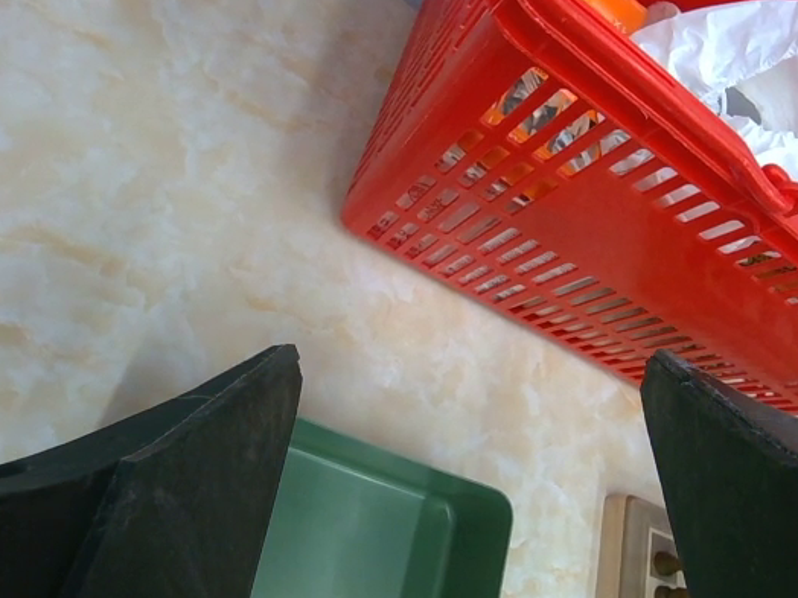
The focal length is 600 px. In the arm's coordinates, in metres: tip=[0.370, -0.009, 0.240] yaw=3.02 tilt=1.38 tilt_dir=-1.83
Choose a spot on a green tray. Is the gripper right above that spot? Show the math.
Green tray: at (386, 547)
Spot straight below the gripper: (228, 476)
Offset right in the image: about 0.096 m
Offset up in the image: about -0.031 m
Image right, in the arm's axes = (cos(yaw), sin(yaw)) = (cos(3.02), sin(3.02)) = (-0.993, 0.121)
Image up, in the arm's axes = (-sin(yaw), cos(yaw)) = (-0.121, -0.993)
Move = offset right * image right + offset up * image up = 0.096 * (-0.993, 0.121) + (-0.031) * (-0.121, -0.993) = (-0.092, 0.042) m
New position = tip + move = (0.370, -0.009) + (-0.092, 0.042) = (0.278, 0.033) m
Length of the move = sqrt((-0.092)^2 + 0.042^2) = 0.101 m
Lined up (within 0.02 m)? 0.101 >= 0.02, so no
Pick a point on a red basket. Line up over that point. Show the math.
Red basket: at (623, 273)
Spot straight below the gripper: (228, 476)
Offset right in the image: about 0.170 m
Offset up in the image: about 0.116 m
Image right, in the arm's axes = (cos(yaw), sin(yaw)) = (cos(3.02), sin(3.02)) = (-0.993, 0.121)
Image up, in the arm's axes = (-sin(yaw), cos(yaw)) = (-0.121, -0.993)
Move = offset right * image right + offset up * image up = 0.170 * (-0.993, 0.121) + 0.116 * (-0.121, -0.993) = (-0.183, -0.095) m
New position = tip + move = (0.370, -0.009) + (-0.183, -0.095) = (0.187, -0.104) m
Length of the move = sqrt((-0.183)^2 + (-0.095)^2) = 0.206 m
Lined up to begin with (within 0.02 m)? 0.206 >= 0.02, so no
